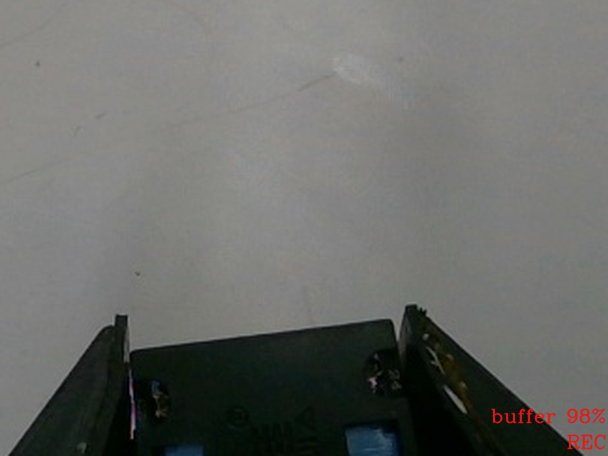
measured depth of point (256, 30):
20.1 centimetres.
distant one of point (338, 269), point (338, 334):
Point (338, 269).
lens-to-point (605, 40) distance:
20.6 centimetres.
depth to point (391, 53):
20.1 centimetres.
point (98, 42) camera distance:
19.7 centimetres.
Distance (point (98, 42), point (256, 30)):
4.3 centimetres.
